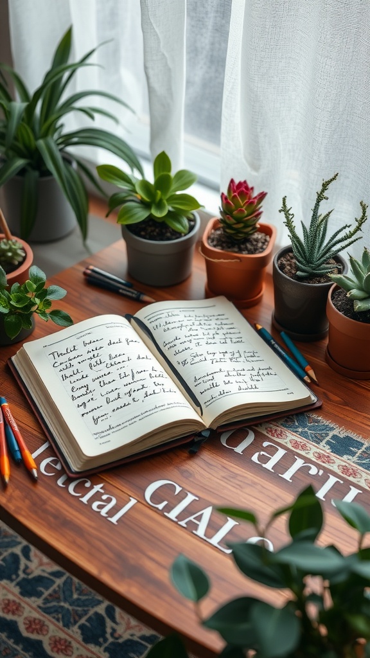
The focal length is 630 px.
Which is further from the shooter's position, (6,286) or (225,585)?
(6,286)

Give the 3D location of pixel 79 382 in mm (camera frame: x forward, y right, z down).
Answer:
(996, -165, 84)

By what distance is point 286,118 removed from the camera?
115 cm

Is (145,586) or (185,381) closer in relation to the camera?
(145,586)

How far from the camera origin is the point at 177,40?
3.93ft

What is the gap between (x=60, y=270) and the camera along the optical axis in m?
1.38

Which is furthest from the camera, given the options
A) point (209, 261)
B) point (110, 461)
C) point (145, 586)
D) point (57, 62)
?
point (57, 62)

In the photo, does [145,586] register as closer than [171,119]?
Yes

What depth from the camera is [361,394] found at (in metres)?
1.06

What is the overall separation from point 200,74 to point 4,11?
21.4 inches

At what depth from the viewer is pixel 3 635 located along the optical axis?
1.29 m

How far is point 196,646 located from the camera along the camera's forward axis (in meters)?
0.73

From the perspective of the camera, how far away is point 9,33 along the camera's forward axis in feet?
5.08

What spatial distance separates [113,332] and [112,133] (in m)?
0.57

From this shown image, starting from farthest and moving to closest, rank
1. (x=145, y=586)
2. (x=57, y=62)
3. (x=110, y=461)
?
(x=57, y=62), (x=110, y=461), (x=145, y=586)

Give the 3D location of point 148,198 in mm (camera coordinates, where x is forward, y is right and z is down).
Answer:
(1189, -69, -246)

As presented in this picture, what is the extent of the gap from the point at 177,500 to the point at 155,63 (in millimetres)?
829

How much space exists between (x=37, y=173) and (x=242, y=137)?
0.44 meters

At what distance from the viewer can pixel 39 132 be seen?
137 centimetres

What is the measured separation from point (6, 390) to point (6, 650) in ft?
1.96

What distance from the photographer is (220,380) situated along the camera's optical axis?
3.32 ft

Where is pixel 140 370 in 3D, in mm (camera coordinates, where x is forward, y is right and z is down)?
(1004, -70, 66)

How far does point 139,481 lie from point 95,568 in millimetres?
146
